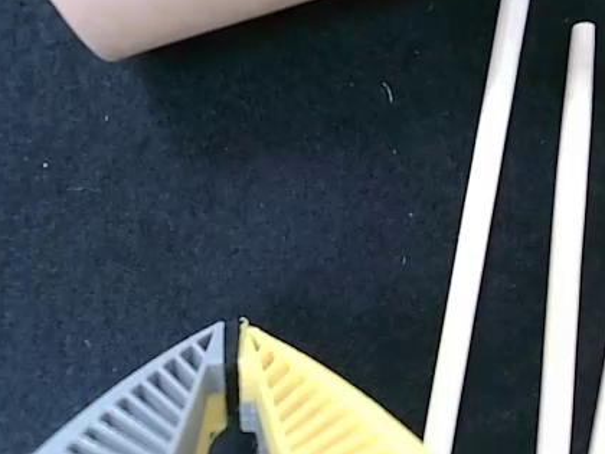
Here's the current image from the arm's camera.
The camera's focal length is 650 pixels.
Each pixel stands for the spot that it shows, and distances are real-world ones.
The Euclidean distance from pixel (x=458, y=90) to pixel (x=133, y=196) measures 7.2 cm.
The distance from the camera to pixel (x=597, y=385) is 13.6 cm.
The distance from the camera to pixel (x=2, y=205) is 13.3 cm.
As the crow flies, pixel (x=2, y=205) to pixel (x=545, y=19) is 12.0 cm.
